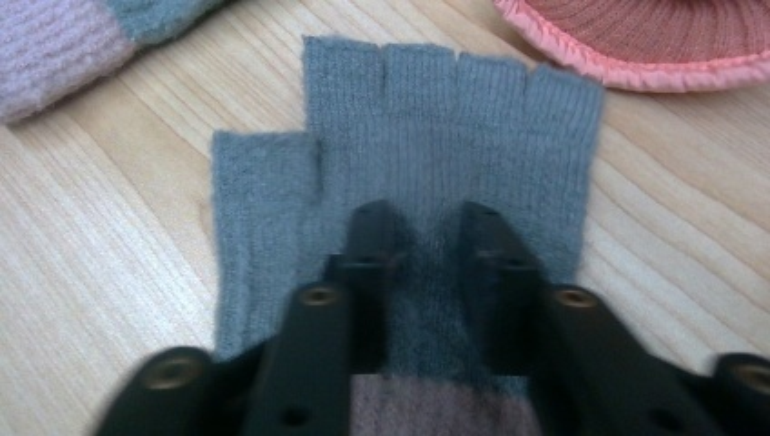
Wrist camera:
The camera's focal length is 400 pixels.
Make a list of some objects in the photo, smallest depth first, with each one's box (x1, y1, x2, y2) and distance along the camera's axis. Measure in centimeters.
- pink knitted hat: [494, 0, 770, 93], 11.6 cm
- lavender knitted glove: [0, 0, 222, 124], 12.0 cm

